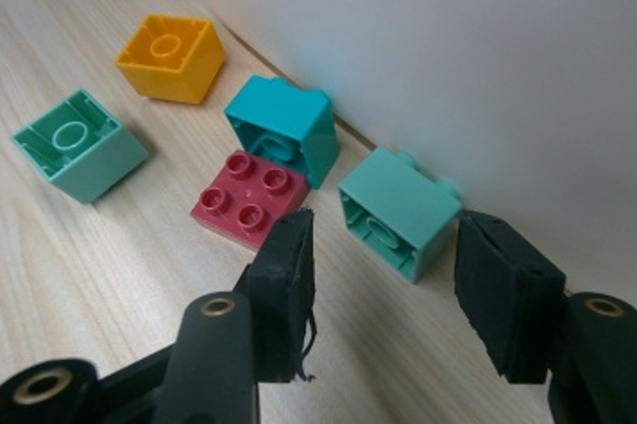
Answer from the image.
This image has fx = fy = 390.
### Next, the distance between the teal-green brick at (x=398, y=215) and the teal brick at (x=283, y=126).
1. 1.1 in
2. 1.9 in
2.

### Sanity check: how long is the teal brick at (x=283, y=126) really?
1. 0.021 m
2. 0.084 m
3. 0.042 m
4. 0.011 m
3.

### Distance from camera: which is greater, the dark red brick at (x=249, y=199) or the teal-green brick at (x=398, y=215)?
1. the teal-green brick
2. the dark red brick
2.

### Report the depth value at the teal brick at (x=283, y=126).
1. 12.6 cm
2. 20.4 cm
1.

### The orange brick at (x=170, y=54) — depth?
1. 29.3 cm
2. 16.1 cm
2.

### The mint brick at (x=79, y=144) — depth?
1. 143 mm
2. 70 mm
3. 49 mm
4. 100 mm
1.

